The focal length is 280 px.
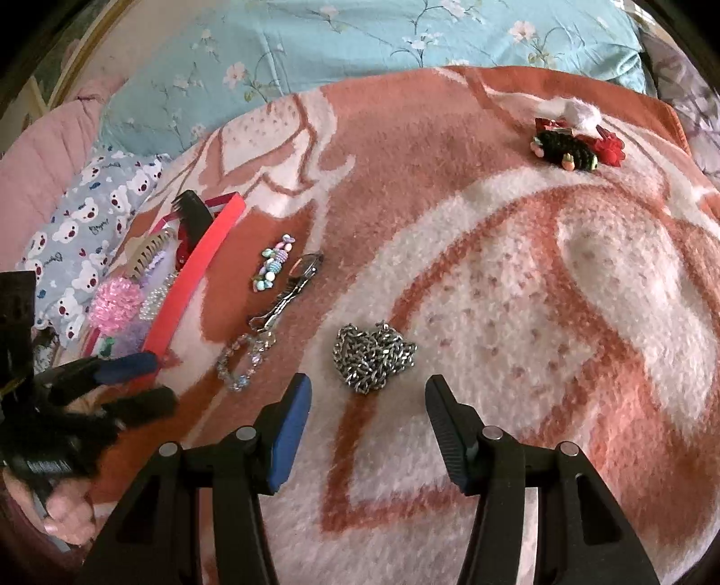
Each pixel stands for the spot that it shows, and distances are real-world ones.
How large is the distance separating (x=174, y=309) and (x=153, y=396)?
0.16m

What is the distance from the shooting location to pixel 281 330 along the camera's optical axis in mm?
193

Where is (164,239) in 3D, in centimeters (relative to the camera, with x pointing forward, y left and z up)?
(34.3, 31.6, 10.8)

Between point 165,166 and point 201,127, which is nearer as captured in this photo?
point 201,127

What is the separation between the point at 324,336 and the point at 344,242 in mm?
94

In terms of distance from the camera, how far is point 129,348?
204 millimetres

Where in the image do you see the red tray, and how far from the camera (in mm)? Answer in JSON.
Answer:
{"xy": [197, 266], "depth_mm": 268}

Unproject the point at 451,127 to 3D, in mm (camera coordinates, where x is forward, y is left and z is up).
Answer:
(273, -104, 219)

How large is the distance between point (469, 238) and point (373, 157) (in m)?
0.19

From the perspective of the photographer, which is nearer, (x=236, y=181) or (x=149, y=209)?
(x=236, y=181)

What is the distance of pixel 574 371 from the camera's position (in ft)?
0.33

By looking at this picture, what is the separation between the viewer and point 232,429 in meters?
0.15

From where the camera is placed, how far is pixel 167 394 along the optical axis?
0.389 ft

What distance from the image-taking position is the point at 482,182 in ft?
0.68

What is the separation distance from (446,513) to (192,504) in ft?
0.31

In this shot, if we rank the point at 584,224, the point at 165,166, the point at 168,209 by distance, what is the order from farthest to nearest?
the point at 165,166 → the point at 168,209 → the point at 584,224

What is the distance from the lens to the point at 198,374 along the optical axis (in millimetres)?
207

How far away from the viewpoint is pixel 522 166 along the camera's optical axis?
0.20 metres

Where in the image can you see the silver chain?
[373, 357]
